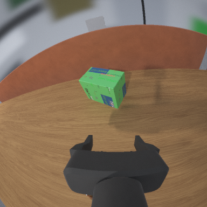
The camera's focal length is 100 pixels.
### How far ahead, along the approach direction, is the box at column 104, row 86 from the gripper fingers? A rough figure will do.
7 centimetres.

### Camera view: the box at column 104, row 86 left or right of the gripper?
Left.

